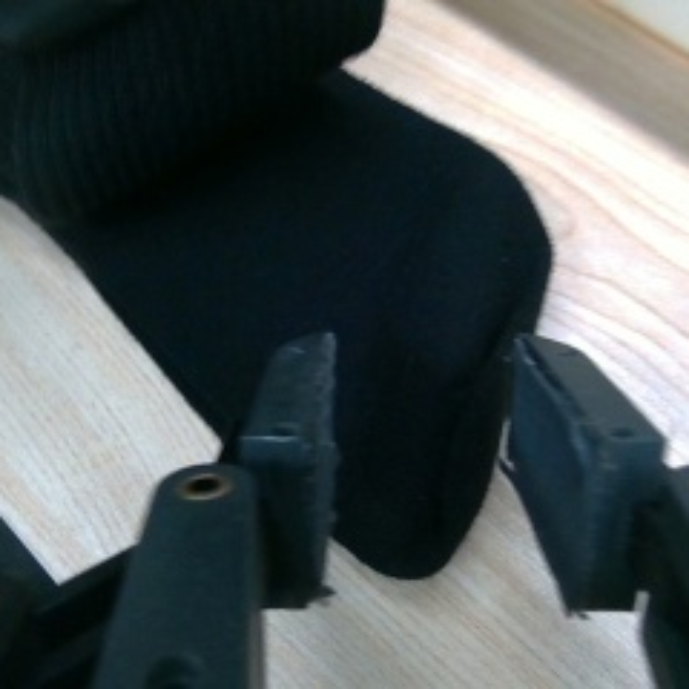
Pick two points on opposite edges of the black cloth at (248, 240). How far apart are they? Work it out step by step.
Real span ~ 8.4 cm
Edge pixels: (147, 346), (386, 98)
Span in the image = sqrt((386 - 147)**2 + (346 - 98)**2) = 344 px
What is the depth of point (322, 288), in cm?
13.0
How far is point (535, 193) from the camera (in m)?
0.148
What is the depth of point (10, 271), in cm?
15.4
